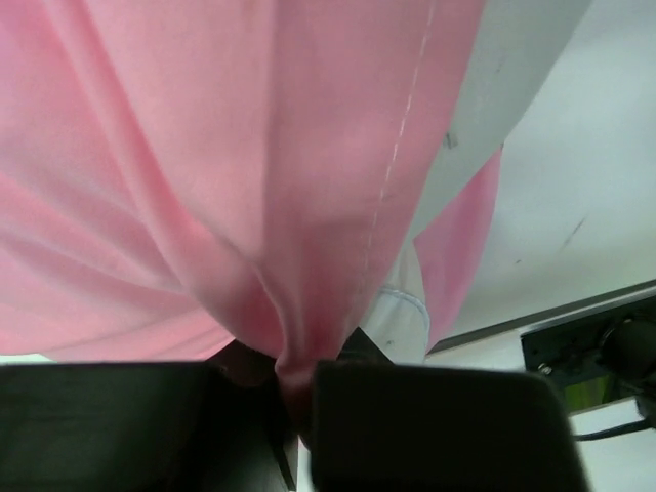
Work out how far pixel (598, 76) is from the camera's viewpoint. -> around 313 mm
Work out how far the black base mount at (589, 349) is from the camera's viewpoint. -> around 393 mm
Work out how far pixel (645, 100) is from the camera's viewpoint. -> around 322 mm
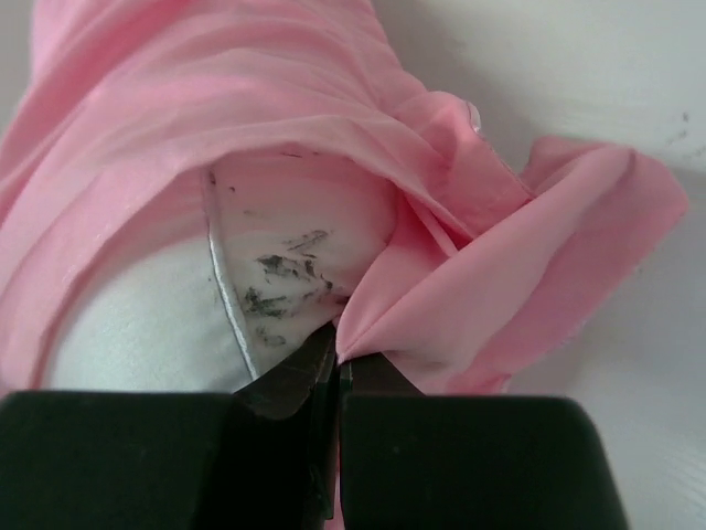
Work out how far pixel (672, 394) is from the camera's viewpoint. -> around 255 mm
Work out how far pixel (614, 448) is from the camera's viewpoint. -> around 278 mm
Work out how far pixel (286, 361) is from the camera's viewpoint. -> around 95 mm
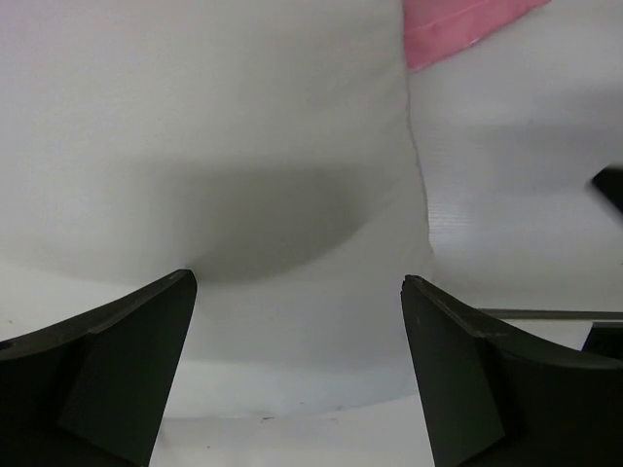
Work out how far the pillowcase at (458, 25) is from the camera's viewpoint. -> around 279 mm
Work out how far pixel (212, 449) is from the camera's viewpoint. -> around 473 mm
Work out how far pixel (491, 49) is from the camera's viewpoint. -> around 290 mm
